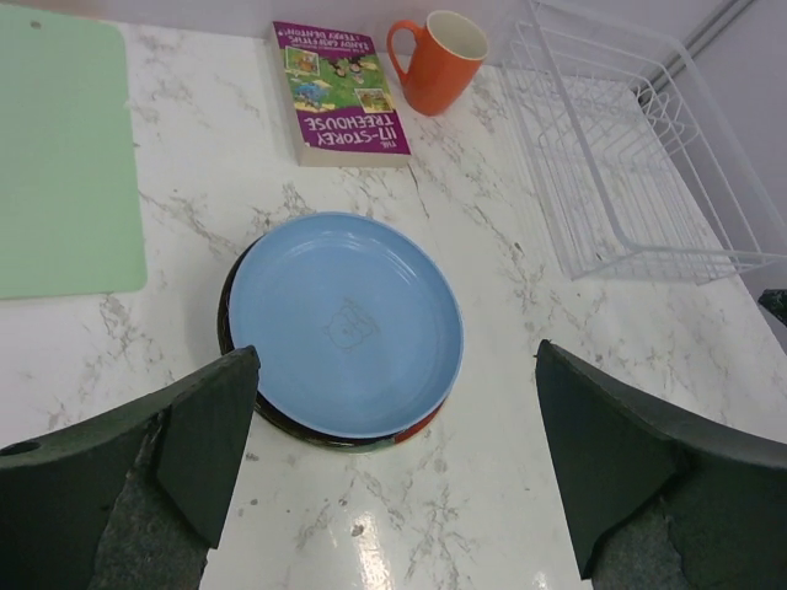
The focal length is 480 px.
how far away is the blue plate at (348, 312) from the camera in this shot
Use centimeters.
Around 42.1 cm.
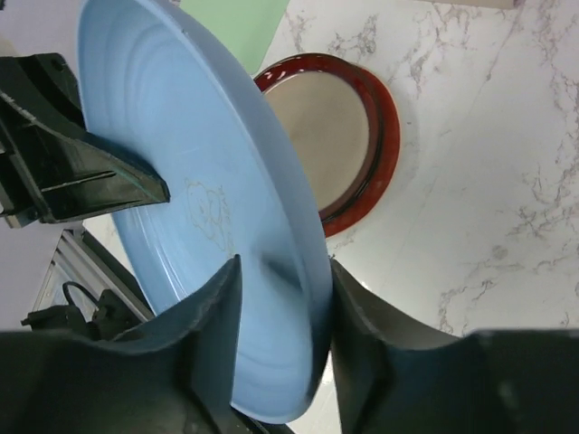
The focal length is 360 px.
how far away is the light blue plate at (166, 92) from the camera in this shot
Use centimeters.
Around 16.8 cm.
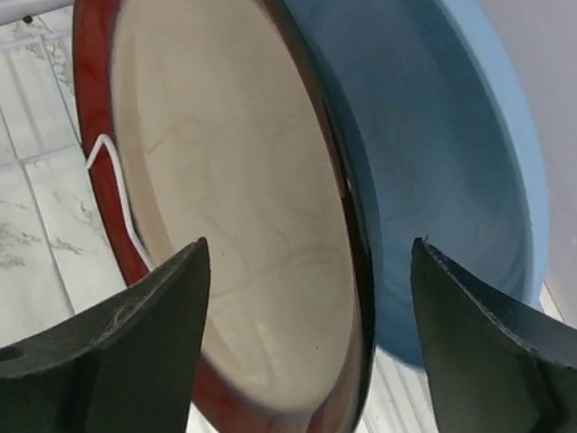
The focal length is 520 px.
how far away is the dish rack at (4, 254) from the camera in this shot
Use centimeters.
Around 26.6 cm.
